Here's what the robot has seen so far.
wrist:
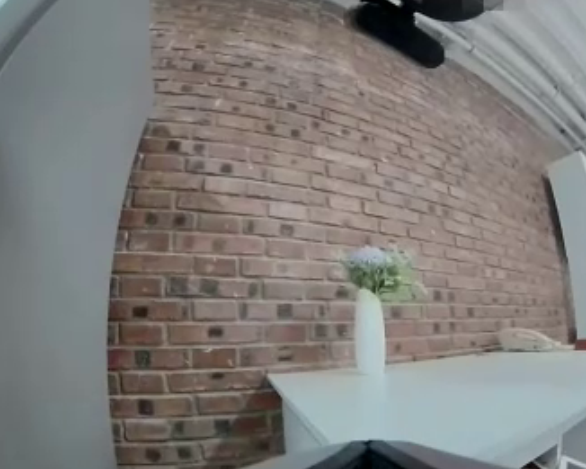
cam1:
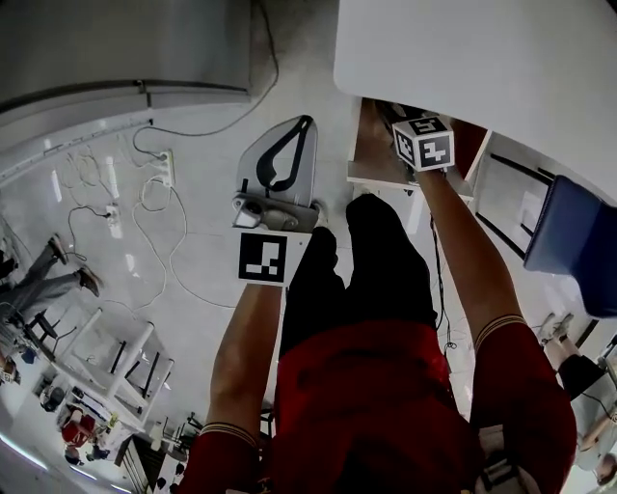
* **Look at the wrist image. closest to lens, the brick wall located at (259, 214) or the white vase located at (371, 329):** The white vase
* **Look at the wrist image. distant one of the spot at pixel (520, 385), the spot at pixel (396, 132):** The spot at pixel (396, 132)
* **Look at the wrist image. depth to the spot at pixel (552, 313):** 106.0cm
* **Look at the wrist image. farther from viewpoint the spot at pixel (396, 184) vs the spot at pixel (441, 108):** The spot at pixel (441, 108)
